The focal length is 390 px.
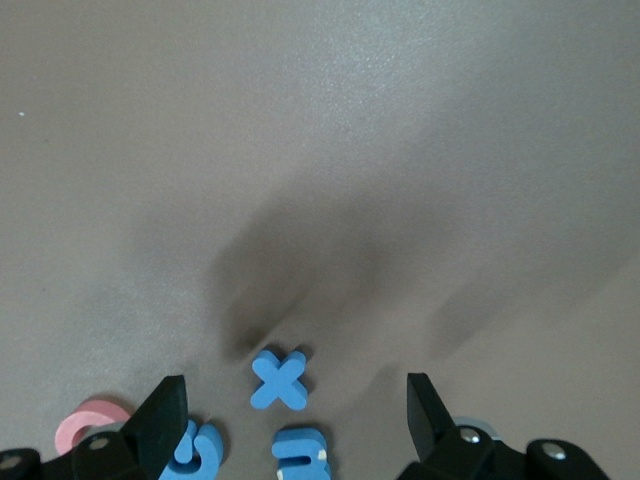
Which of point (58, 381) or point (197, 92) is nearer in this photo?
point (197, 92)

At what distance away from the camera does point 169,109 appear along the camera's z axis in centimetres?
15.1

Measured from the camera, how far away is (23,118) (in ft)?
0.498

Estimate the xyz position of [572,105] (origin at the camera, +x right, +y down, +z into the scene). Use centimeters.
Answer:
(9.9, -5.4, 15.1)

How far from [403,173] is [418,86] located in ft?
0.111

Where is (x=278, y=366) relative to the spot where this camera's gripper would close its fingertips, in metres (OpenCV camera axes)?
(-0.008, -0.006, 0.004)

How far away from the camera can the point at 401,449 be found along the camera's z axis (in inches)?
7.09

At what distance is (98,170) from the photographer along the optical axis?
0.156 m

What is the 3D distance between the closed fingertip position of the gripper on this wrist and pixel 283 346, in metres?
0.016

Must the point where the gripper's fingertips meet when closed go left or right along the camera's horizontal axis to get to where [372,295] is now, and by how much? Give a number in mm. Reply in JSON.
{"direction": "right", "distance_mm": 32}

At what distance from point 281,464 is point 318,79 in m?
0.169

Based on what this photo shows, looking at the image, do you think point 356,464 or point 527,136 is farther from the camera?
point 356,464

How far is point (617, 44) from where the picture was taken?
0.147 metres

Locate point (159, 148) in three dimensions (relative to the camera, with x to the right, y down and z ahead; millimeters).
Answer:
(-65, -37, 154)

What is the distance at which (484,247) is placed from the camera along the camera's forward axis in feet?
0.531

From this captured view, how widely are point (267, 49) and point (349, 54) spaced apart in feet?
0.103

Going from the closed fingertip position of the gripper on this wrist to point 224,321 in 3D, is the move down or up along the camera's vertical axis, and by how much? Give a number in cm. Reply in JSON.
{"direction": "up", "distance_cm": 2.5}

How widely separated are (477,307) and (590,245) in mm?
54

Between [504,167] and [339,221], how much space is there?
0.230ft

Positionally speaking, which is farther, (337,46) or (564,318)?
(564,318)

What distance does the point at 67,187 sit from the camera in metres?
0.157

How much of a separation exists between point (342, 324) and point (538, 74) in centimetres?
12.8

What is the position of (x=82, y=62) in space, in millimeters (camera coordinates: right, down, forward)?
(-93, -69, 148)

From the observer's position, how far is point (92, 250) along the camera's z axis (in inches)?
6.37

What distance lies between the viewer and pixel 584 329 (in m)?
0.169
